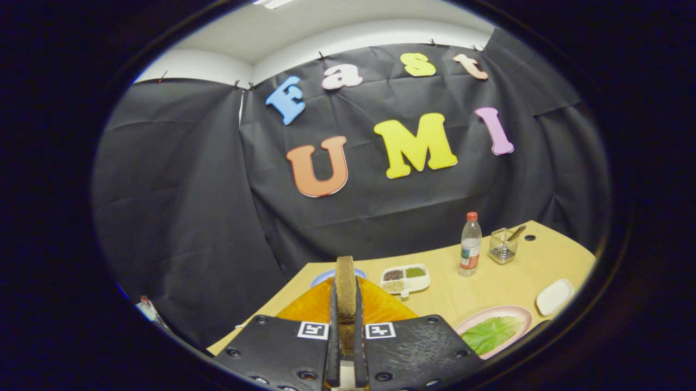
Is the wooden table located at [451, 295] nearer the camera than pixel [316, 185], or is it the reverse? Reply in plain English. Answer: Should be the wooden table located at [451, 295].
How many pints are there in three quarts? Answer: There are six pints in three quarts.
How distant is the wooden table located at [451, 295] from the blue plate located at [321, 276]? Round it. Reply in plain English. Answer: My estimate is 19 inches.
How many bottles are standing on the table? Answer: There is one bottle on the table.
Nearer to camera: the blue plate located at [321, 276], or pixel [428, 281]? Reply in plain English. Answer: That's pixel [428, 281].
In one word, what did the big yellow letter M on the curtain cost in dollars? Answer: Unknown
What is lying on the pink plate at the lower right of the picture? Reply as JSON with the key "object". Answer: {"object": "green leaf"}
